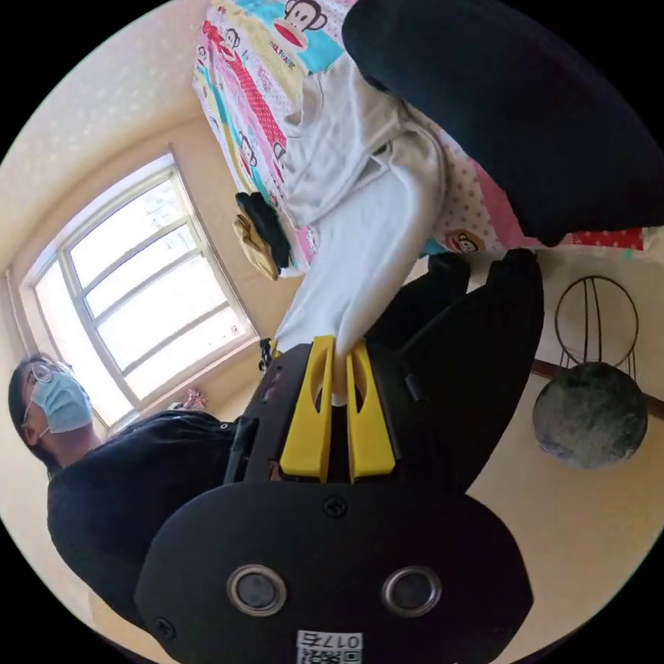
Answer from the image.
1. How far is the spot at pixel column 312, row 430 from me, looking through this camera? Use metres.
0.068 metres.
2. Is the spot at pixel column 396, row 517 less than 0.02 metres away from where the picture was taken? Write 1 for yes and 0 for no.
0
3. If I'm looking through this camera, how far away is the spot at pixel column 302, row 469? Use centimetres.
The depth is 5.7 centimetres.
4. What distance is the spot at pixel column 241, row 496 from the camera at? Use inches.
Estimated at 1.7 inches.
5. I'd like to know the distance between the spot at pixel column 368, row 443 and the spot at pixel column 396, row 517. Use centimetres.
2.7 centimetres
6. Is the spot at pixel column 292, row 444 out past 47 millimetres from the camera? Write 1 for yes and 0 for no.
1
